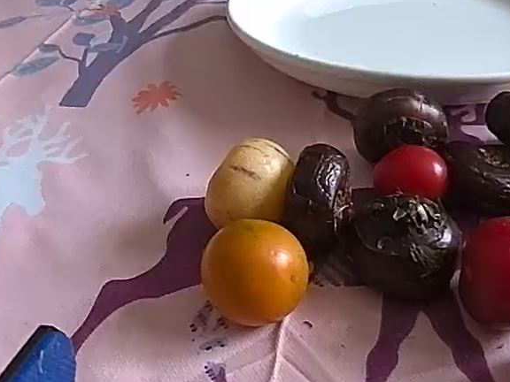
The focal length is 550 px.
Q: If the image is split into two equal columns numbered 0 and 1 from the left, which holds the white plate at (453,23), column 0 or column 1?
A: Column 1.
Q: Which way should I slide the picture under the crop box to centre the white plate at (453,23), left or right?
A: Left.
